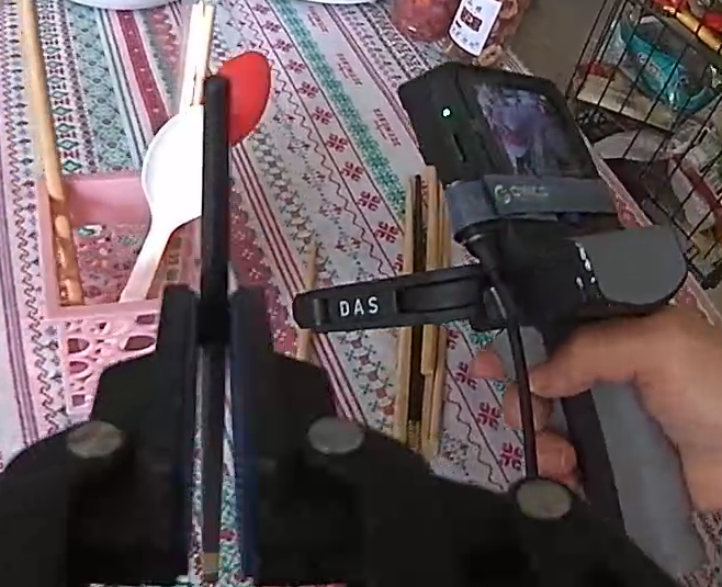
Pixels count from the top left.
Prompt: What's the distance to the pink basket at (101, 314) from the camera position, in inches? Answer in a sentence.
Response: From where the picture was taken, the pink basket at (101, 314) is about 9.4 inches away.

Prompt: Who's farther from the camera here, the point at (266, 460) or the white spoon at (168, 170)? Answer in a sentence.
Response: Of the point at (266, 460) and the white spoon at (168, 170), the camera is farther from the white spoon at (168, 170).

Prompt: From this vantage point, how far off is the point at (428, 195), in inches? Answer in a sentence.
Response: The point at (428, 195) is at a depth of 18.6 inches.

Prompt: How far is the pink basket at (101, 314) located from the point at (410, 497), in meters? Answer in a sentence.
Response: The distance of the pink basket at (101, 314) from the point at (410, 497) is about 0.189 meters.

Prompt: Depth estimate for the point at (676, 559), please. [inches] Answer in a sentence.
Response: Seen from the camera, the point at (676, 559) lies at a depth of 8.5 inches.

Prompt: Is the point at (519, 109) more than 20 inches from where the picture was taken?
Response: No

